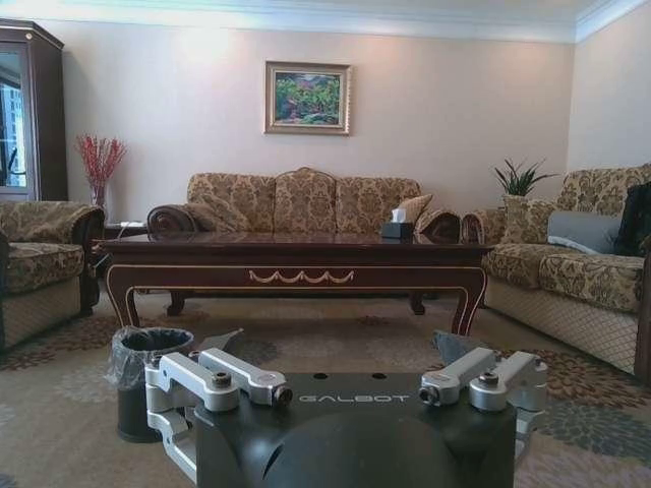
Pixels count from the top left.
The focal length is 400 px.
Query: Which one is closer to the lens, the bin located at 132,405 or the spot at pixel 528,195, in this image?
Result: the bin located at 132,405
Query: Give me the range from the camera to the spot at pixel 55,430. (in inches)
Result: 44.8 inches
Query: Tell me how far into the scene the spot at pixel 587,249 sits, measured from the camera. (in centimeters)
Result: 205.1 centimeters
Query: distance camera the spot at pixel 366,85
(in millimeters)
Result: 3669 millimeters
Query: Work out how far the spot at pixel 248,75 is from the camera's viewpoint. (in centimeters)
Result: 358.9 centimeters
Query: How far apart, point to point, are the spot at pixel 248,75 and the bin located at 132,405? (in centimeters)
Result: 320.2 centimeters
